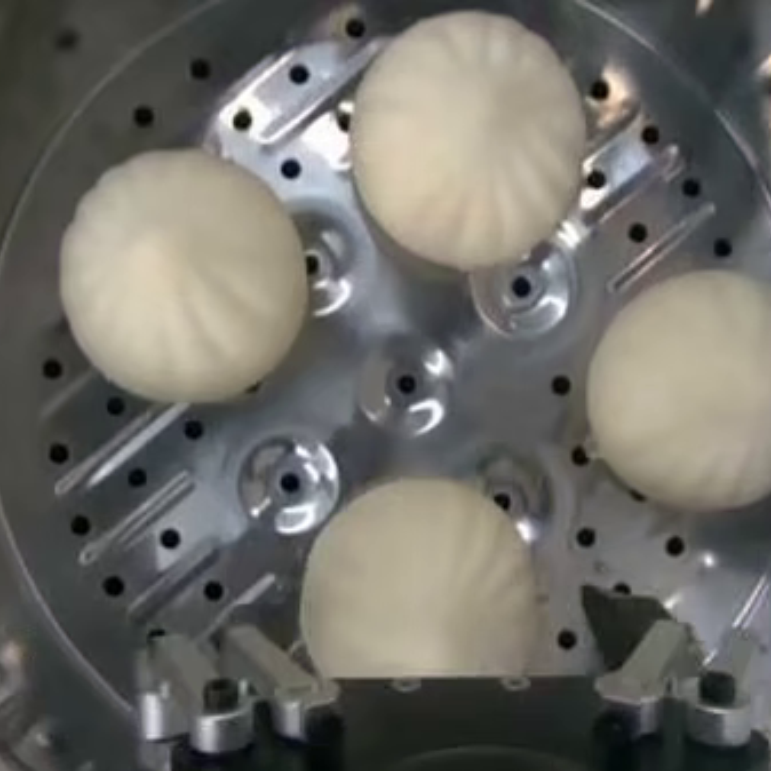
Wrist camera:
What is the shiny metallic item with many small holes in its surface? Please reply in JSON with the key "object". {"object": "steamer tray"}
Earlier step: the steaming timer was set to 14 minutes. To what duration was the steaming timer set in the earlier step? 14 minutes
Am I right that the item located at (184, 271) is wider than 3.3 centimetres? Yes.
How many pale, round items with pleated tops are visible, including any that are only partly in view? Four items
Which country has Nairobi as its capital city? Kenya
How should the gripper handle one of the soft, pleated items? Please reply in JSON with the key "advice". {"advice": "Grasp it gently from opposite sides with light force, and lift it slowly to avoid squashing or tearing it."}
